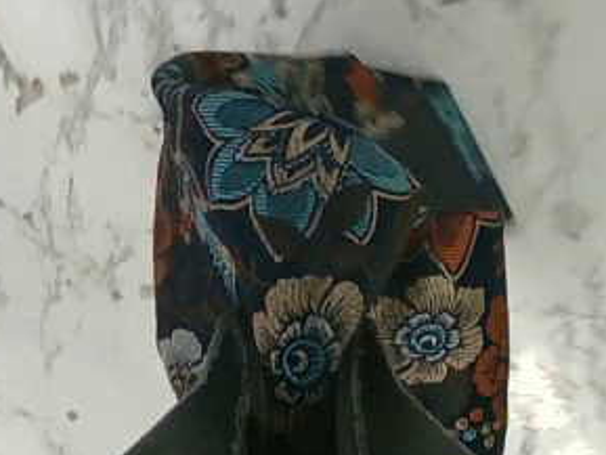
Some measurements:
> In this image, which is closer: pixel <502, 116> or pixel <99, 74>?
pixel <502, 116>
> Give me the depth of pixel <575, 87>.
268 millimeters
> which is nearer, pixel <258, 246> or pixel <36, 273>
pixel <258, 246>
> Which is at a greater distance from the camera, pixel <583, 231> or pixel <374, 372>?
pixel <583, 231>
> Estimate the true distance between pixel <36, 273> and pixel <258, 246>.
262 millimeters
